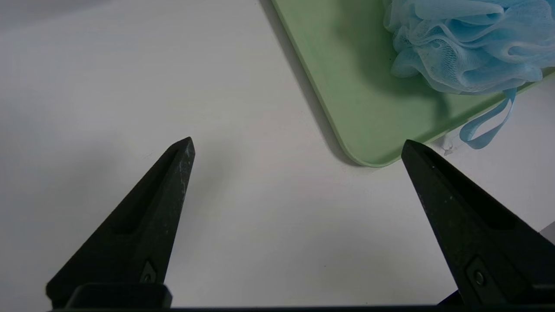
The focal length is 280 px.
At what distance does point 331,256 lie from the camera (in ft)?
0.789

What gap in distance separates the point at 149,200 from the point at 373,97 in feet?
0.751

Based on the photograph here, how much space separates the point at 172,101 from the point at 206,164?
57mm

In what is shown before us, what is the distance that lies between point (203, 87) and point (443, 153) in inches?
9.25

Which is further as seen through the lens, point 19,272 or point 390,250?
point 390,250

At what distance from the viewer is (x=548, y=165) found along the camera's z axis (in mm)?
297

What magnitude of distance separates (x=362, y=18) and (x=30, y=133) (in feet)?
0.967

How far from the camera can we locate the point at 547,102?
30.5 cm

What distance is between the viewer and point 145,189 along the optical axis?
0.086m

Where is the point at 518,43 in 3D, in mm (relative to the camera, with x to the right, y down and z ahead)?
(153, -71, 177)

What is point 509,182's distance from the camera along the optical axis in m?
0.285

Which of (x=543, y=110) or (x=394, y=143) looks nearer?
(x=394, y=143)

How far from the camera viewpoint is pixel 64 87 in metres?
0.212

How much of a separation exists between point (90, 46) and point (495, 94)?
0.383 m

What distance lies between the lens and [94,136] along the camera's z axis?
0.697 ft

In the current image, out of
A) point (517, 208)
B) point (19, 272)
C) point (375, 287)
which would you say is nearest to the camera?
point (19, 272)

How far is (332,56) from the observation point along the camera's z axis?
257 millimetres

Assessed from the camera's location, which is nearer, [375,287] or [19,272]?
[19,272]

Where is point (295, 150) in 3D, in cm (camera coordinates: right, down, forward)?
(1.5, -0.5, 24.4)

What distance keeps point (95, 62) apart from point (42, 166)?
0.088m

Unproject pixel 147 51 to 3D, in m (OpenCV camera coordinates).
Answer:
(-0.106, -0.085, 0.227)

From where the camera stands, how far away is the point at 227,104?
236 mm

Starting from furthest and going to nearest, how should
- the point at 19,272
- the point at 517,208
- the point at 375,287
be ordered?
the point at 517,208 > the point at 375,287 > the point at 19,272
